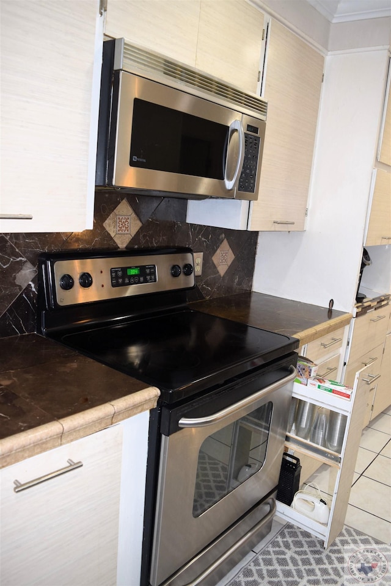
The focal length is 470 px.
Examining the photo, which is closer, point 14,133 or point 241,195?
point 14,133

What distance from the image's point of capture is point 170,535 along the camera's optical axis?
135 cm

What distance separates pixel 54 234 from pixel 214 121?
661mm

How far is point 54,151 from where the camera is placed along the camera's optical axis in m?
1.17

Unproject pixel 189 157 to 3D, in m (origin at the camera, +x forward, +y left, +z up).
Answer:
(1.54, 0.02, 0.45)

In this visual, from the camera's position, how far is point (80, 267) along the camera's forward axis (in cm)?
158

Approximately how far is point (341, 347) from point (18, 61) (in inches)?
77.1

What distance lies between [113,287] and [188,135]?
59 centimetres

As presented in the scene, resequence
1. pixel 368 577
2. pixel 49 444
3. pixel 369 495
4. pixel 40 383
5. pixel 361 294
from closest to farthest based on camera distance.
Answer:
pixel 49 444 < pixel 40 383 < pixel 368 577 < pixel 369 495 < pixel 361 294

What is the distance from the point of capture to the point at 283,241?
2584 millimetres

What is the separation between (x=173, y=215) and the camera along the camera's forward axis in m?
2.04

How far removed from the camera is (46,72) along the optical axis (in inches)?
43.7

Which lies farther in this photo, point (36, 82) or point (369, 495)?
point (369, 495)

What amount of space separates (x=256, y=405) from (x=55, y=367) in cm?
70

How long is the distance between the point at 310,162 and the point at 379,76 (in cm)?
49

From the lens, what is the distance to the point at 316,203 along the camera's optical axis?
245 centimetres

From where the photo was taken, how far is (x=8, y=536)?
971mm

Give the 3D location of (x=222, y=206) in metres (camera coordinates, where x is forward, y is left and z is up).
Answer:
(2.01, -0.11, 0.38)

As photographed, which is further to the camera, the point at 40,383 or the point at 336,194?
the point at 336,194

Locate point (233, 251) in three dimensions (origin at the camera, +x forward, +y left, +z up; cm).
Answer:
(249, -20, 22)

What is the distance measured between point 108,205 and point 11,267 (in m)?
0.45

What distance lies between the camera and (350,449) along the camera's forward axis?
1769mm

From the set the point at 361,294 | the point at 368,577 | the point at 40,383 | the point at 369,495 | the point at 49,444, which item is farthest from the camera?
the point at 361,294
